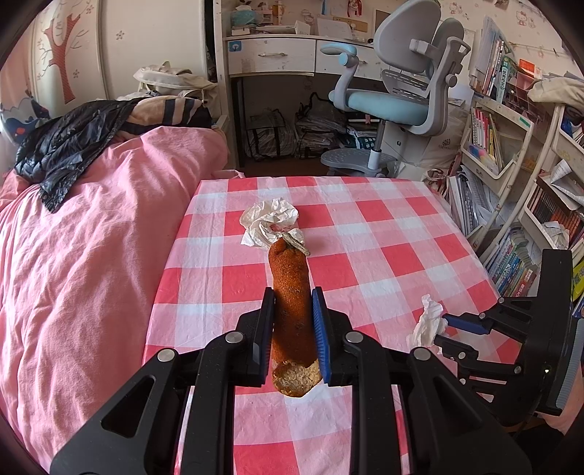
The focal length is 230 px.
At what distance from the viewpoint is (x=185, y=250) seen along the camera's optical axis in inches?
11.59

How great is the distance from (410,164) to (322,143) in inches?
24.36

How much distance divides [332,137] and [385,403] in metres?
1.483

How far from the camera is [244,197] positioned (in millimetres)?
382

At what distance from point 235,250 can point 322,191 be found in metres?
0.195

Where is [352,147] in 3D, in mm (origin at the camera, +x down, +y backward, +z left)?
(-595, -1364, -406)

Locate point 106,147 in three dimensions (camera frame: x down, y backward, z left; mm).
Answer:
(-223, -385, 456)

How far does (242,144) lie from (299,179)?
0.941 metres

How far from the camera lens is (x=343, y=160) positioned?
99.4 centimetres

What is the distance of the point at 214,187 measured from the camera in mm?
400

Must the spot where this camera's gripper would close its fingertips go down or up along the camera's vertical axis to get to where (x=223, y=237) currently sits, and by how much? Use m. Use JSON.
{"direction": "up", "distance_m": 0.035}

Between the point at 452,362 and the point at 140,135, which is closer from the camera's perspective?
the point at 452,362

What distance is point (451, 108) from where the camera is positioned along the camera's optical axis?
63.4 cm

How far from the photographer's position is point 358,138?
1.279 m

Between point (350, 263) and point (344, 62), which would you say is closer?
point (350, 263)

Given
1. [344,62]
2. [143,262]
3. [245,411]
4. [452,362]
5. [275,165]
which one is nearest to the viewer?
[245,411]

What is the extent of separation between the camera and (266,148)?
1.298 m

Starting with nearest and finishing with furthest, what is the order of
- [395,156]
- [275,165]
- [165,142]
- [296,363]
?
[296,363], [165,142], [395,156], [275,165]

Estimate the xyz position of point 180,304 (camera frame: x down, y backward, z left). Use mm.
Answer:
(80, -237, 131)

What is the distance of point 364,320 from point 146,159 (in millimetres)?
512

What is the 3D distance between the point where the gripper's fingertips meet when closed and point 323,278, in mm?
152

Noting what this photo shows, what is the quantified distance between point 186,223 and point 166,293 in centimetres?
12.7

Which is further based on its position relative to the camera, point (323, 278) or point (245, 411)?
point (323, 278)

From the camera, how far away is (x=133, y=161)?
14.83 inches

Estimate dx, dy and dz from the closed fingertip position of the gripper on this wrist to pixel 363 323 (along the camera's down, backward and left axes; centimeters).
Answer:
(6.2, -10.2, -8.3)

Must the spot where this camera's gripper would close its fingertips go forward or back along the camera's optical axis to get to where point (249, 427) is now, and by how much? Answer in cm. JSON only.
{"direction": "forward", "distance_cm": 1.9}

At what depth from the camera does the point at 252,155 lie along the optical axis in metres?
1.313
